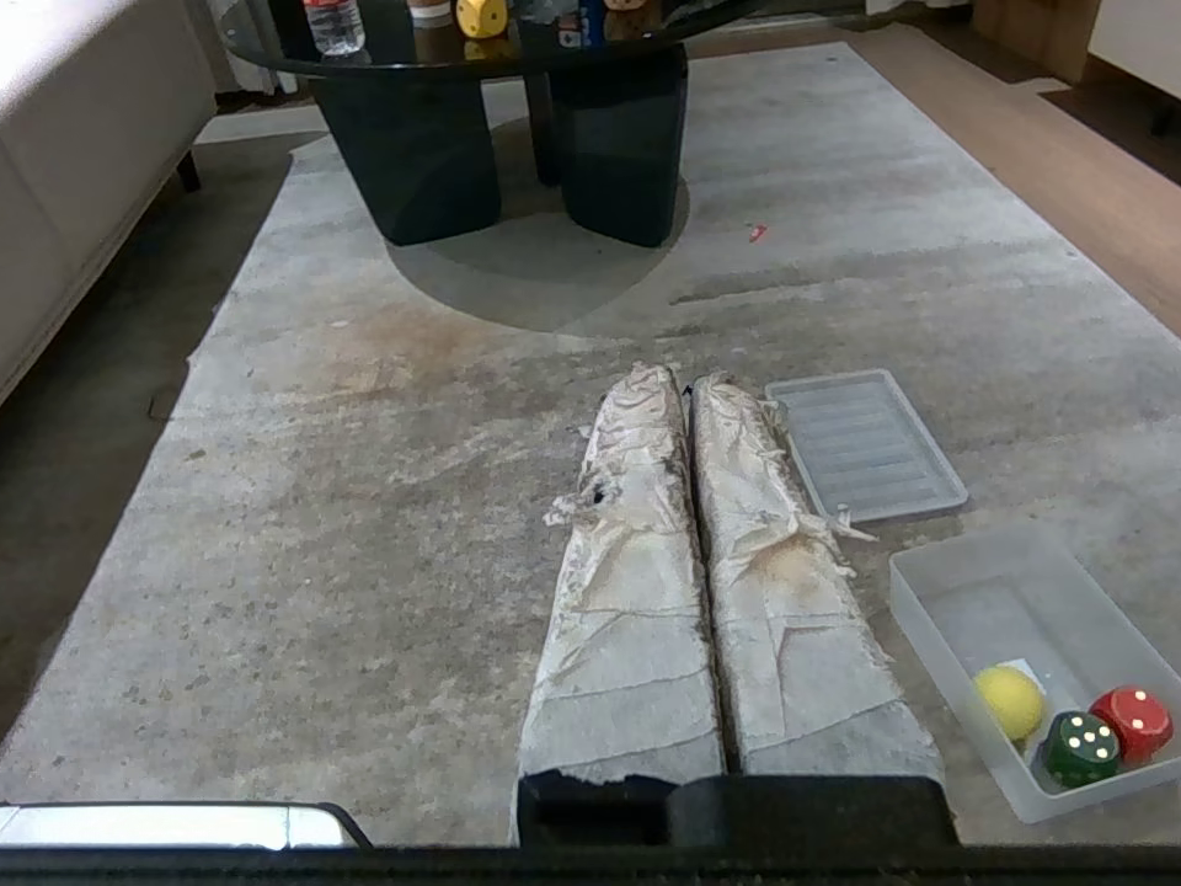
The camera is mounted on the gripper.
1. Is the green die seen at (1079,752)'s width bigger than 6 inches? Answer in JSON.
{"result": false}
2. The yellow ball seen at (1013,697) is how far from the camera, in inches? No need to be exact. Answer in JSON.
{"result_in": 28}
